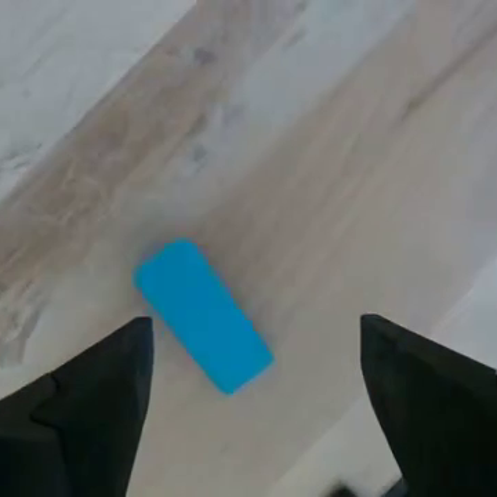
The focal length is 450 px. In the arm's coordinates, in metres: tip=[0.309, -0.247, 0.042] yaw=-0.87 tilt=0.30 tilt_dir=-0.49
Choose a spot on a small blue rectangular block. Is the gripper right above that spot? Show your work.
Small blue rectangular block: pixel (178, 283)
Where the gripper would land: (204, 277)
Error right in the image: about -0.008 m
Error up in the image: about -0.002 m
Image right, in the arm's axes = (cos(yaw), sin(yaw)) = (cos(-0.87), sin(-0.87)) = (0.645, -0.764)
Image up, in the arm's axes = (-sin(yaw), cos(yaw)) = (0.764, 0.645)
Move = error right * image right + error up * image up = -0.008 * (0.645, -0.764) + (-0.002) * (0.764, 0.645) = (-0.007, 0.005) m
Goal = tip + move = (0.309, -0.247) + (-0.007, 0.005) = (0.302, -0.242) m
Length of the move = sqrt((-0.007)^2 + 0.005^2) = 0.009 m
Lined up (within 0.02 m)? 0.009 < 0.02, so yes
